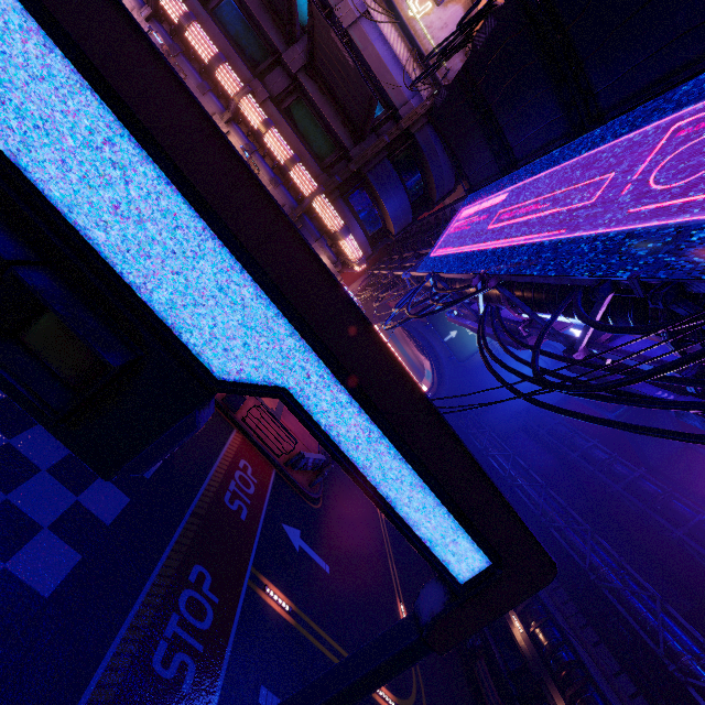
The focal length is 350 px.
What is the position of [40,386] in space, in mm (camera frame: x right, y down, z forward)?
(-1598, 172, 1804)

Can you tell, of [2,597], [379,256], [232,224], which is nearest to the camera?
[232,224]

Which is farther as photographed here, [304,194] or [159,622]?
[304,194]

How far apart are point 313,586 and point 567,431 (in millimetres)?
33055

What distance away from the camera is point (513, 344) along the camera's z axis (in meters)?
11.4

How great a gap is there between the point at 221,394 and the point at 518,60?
16342 mm

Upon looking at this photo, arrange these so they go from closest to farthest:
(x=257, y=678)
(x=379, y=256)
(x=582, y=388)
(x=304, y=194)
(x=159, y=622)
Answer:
(x=582, y=388)
(x=159, y=622)
(x=257, y=678)
(x=304, y=194)
(x=379, y=256)

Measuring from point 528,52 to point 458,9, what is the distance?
26.9 feet

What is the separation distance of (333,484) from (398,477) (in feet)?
66.2

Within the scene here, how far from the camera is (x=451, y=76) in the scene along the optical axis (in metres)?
16.0

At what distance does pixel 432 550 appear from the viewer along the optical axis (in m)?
2.23

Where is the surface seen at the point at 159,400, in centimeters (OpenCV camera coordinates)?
(-100, 25, 183)

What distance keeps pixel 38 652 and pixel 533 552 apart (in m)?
7.98

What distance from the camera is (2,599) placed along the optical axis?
5754 millimetres

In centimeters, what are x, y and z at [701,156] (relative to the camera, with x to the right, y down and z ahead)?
(527, -295, 532)

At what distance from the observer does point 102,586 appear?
7109 mm

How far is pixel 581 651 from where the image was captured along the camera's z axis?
56.2ft

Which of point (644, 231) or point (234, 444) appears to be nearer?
point (644, 231)

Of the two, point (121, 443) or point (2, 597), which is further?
point (2, 597)

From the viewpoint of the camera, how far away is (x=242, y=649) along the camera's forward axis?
8820 mm

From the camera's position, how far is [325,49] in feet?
46.4

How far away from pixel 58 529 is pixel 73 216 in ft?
27.2

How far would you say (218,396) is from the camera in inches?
623
